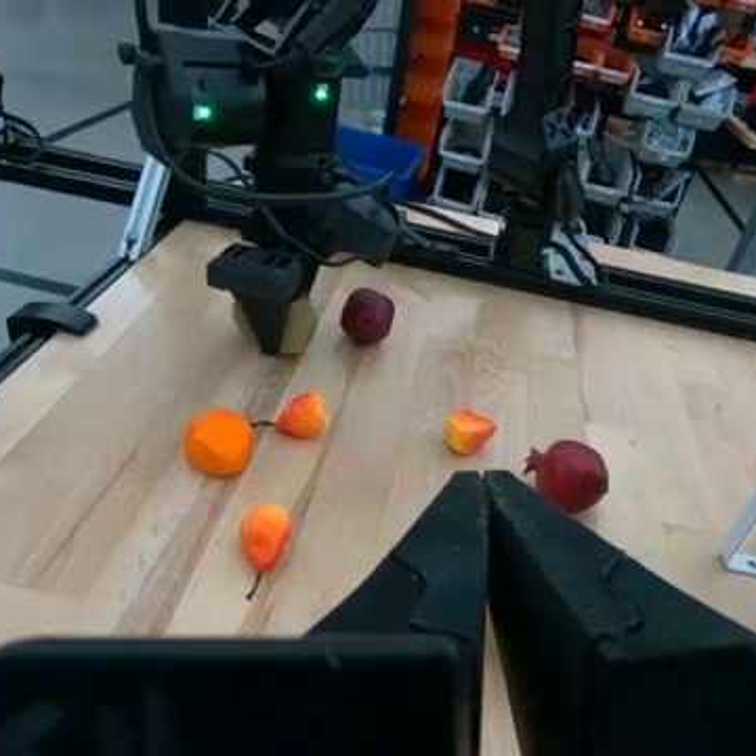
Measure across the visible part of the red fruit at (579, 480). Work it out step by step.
Physical size ≈ 4.6 cm
Edge pixels: (544, 454), (602, 497)
Apparent size = √((602 − 544)² + (497 − 454)²) = 72 px
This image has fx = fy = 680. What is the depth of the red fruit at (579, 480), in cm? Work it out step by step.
Depth = focal length × physical size ÷ apparent size = 680 × 4.6 ÷ 72 = 43.4 cm
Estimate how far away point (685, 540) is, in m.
0.456
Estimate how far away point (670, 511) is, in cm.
47.7
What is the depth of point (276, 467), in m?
0.447
